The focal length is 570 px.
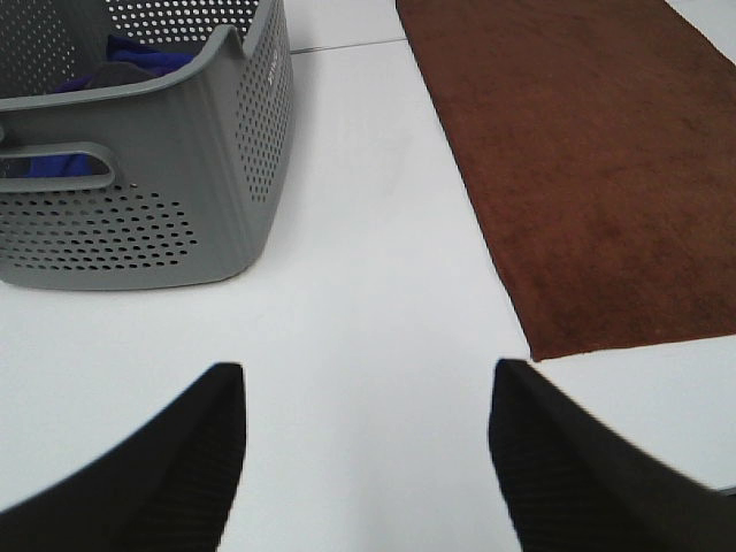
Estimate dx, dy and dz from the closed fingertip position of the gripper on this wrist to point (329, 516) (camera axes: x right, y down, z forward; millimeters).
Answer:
(-22, 128, 222)

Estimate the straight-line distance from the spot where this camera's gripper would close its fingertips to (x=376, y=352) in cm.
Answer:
29.8

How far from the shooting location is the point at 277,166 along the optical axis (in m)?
0.515

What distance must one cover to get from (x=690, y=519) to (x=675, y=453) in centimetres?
34.5

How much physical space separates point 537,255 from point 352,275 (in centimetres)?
15.3

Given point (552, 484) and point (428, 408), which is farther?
point (428, 408)

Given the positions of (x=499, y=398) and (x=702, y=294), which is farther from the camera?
(x=702, y=294)

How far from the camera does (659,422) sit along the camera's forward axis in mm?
371

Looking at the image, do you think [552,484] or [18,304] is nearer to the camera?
[552,484]

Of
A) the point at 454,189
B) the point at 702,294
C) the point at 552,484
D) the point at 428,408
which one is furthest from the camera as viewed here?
the point at 454,189

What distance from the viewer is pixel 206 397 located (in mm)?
98

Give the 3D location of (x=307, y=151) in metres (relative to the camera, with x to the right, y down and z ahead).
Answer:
(-0.059, -0.101, 0.574)

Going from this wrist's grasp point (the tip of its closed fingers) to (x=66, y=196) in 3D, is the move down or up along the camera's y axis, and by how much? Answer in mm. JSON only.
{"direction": "up", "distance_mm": 68}

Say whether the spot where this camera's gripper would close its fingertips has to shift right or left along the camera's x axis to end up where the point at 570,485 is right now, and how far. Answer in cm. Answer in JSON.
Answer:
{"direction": "right", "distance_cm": 2.9}

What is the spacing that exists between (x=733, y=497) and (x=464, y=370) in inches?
6.84

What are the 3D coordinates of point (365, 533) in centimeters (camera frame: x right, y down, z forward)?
(-0.1, 16.6, 33.6)

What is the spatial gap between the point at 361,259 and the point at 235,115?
0.509ft

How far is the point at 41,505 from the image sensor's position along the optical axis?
68 millimetres

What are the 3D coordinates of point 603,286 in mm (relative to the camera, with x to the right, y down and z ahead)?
(184, 28, 442)

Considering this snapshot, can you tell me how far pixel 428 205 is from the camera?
0.513 meters

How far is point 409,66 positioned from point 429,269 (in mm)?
307

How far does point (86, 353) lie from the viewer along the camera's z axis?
0.430 meters

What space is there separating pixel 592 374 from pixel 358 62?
1.480ft

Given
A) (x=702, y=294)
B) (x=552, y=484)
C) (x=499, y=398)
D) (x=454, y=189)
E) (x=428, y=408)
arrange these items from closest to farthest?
1. (x=552, y=484)
2. (x=499, y=398)
3. (x=428, y=408)
4. (x=702, y=294)
5. (x=454, y=189)

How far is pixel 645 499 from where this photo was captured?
0.229 feet

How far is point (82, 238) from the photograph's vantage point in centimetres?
41.1

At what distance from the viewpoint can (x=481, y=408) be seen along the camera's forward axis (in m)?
0.383
